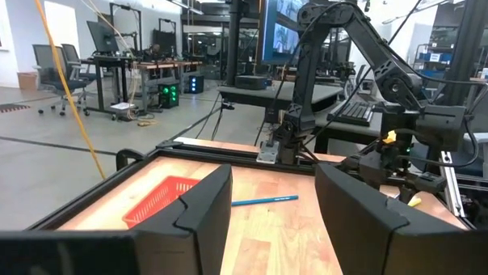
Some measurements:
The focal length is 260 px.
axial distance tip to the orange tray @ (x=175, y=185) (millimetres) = 344
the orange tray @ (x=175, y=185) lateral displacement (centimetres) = left: 16.1
